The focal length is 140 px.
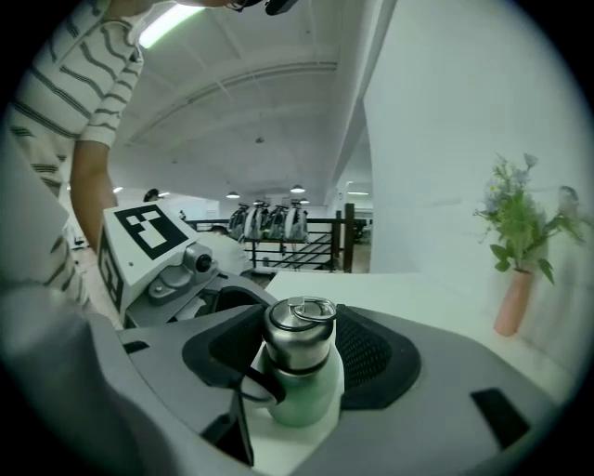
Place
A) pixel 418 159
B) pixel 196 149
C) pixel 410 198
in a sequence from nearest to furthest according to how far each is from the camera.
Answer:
pixel 418 159 → pixel 410 198 → pixel 196 149

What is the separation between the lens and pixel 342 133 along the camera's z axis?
174.3 cm

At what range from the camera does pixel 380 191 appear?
893 mm

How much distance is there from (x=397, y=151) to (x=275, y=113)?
301.6cm

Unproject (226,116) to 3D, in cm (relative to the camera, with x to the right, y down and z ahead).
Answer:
(-150.2, -255.6, 224.0)

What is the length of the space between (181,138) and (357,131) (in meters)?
3.870

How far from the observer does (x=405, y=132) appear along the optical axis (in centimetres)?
50.1

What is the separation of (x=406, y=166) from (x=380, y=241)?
0.521 metres

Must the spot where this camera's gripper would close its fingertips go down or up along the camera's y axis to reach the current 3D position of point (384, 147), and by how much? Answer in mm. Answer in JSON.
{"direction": "up", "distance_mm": 644}

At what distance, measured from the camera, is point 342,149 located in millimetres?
2044

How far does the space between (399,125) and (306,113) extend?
2852mm

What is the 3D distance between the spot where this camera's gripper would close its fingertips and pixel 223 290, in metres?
0.071

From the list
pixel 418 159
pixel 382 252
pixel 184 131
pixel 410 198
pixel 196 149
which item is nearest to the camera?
pixel 418 159

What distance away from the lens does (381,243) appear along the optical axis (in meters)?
0.877

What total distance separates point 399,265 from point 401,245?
105 mm

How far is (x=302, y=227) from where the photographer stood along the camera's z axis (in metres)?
1.691

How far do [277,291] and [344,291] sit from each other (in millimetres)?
204

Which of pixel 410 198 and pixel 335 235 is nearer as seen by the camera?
pixel 410 198

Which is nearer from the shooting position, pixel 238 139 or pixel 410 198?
pixel 410 198

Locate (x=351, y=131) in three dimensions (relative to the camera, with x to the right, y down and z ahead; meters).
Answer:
(0.705, -1.390, 1.524)

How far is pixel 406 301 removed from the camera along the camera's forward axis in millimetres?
305

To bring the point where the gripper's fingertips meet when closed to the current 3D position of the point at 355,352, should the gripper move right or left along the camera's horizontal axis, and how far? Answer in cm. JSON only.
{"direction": "right", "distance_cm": 4.1}

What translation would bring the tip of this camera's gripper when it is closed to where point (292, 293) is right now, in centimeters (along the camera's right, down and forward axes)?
(-0.7, 11.3, 29.0)

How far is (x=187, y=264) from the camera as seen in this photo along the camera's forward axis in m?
0.105

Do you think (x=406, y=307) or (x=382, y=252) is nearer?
(x=406, y=307)

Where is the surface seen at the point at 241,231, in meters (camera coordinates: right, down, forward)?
(-0.722, -0.067, 1.737)

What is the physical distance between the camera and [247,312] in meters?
0.078
